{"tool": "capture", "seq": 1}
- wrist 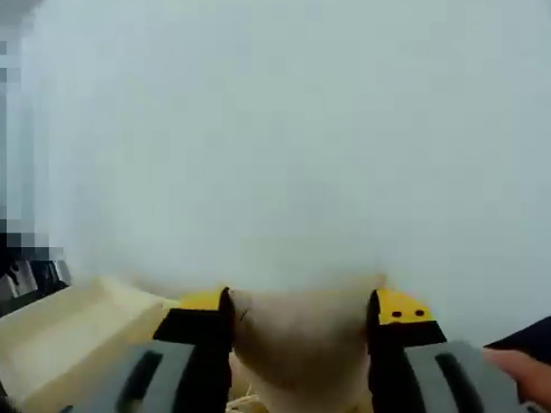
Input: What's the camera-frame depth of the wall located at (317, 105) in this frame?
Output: Its depth is about 20.2 centimeters.
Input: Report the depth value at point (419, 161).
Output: 18.8 centimeters from the camera.
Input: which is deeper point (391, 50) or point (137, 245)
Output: Point (137, 245), I'd say.
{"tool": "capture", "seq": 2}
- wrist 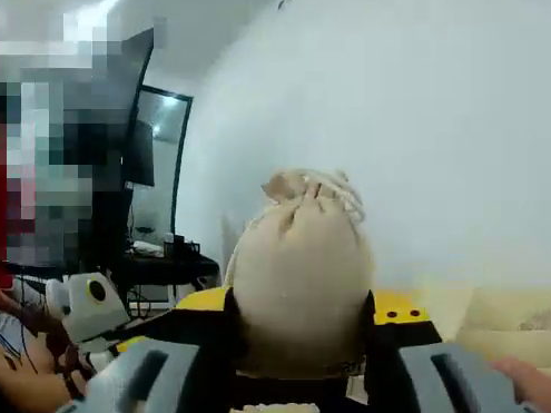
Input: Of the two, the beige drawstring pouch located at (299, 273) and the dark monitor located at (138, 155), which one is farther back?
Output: It would be the dark monitor.
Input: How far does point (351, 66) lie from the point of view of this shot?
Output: Roughly 63.7 centimeters.
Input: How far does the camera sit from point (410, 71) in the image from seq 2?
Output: It's 46.8 centimeters away.
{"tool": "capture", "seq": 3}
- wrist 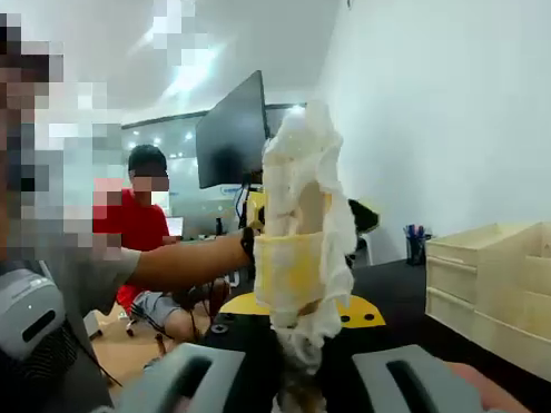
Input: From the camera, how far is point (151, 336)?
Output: Maybe 157.3 centimeters.
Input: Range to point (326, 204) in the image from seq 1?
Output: Estimated at 21.9 centimeters.
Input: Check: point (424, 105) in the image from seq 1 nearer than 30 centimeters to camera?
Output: Yes
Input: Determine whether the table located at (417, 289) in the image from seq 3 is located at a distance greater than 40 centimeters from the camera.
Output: Yes
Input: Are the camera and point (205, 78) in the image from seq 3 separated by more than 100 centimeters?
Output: Yes
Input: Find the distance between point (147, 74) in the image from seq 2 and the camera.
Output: It's roughly 188.2 centimeters from the lens.
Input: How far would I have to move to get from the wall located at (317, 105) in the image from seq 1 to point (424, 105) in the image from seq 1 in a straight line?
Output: It's about 10.8 centimeters.
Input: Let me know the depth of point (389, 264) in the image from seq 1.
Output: The camera is 21.5 centimeters from point (389, 264) in the image from seq 1.
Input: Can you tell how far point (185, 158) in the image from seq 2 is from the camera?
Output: Approximately 215.7 centimeters.
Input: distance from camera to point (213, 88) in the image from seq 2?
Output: Looks like 175.2 centimeters.
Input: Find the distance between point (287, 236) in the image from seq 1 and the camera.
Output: Depth: 23.4 centimeters.
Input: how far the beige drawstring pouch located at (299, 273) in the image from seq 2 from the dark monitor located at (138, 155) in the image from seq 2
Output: It comes to 117.1 centimeters.
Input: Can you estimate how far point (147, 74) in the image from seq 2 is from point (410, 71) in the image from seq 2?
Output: Close to 242.3 centimeters.
